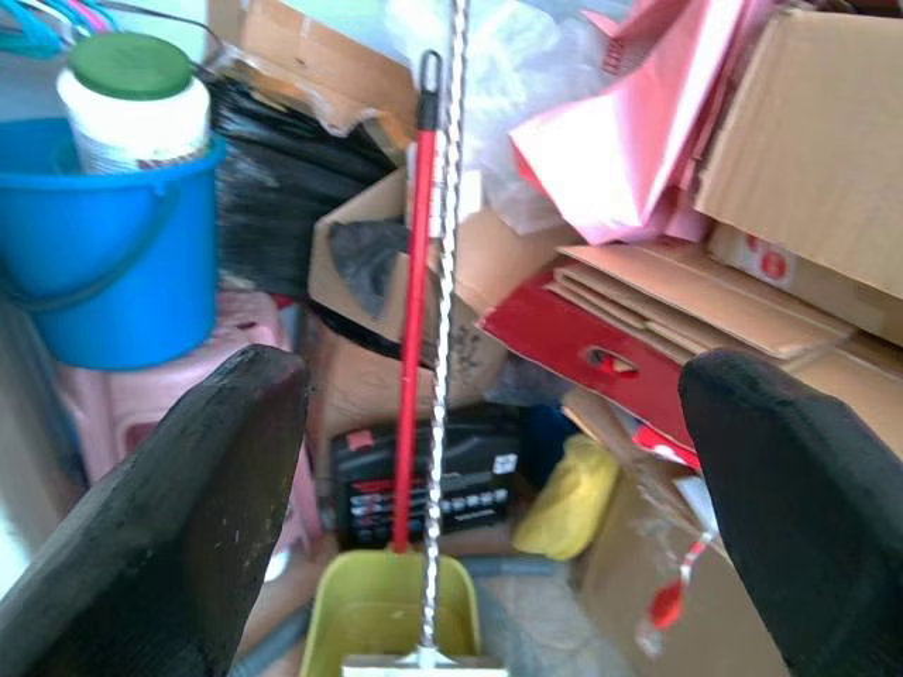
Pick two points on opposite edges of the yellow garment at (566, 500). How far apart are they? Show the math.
Actual size ≈ 9.3 cm
Endpoints: (544, 488), (599, 519)
Apparent size = √((599 − 544)² + (519 − 488)²) = 63 px
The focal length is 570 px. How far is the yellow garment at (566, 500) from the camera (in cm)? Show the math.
Distance from the camera = focal length × actual size ÷ apparent size = 570 × 9.3 ÷ 63 = 84.1 cm
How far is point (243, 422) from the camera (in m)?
0.072
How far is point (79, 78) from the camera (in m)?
0.551
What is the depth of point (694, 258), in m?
0.601
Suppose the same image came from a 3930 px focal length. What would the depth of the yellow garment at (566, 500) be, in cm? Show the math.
Distance from the camera = focal length × actual size ÷ apparent size = 3930 × 9.3 ÷ 63 = 580.1 cm
